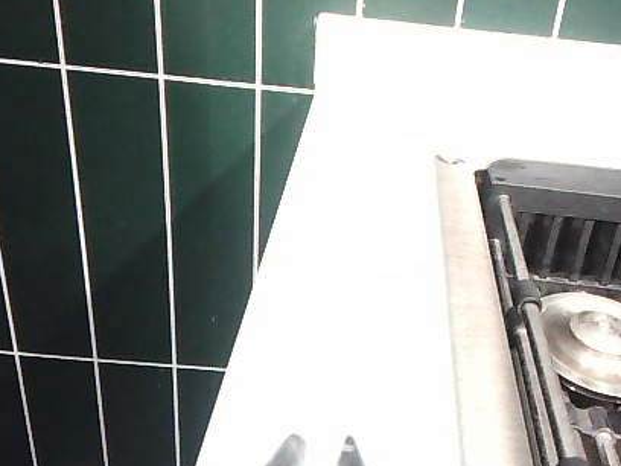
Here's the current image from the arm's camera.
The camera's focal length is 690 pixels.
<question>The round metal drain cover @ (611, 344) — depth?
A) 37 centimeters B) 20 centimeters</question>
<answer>A) 37 centimeters</answer>
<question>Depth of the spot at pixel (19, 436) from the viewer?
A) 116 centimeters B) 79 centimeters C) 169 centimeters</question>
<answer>B) 79 centimeters</answer>
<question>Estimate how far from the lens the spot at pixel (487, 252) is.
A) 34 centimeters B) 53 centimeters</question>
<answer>A) 34 centimeters</answer>
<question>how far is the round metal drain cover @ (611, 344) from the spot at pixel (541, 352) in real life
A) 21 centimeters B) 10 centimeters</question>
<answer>B) 10 centimeters</answer>
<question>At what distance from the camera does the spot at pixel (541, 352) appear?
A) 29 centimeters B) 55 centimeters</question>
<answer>A) 29 centimeters</answer>
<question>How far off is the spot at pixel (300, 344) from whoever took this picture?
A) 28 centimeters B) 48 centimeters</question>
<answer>A) 28 centimeters</answer>
